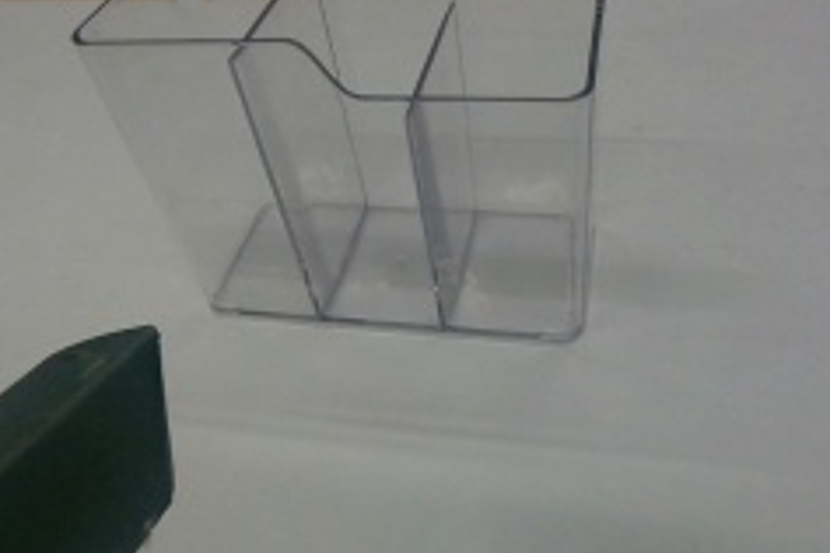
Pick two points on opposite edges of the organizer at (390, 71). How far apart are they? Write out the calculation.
True size: about 12.4 cm
Edges: (110, 107), (589, 132)
Apparent size = sqrt((589 - 110)^2 + (132 - 107)^2) = 480 px
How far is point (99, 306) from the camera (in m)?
0.267
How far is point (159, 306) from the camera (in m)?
0.264
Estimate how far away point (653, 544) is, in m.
0.188
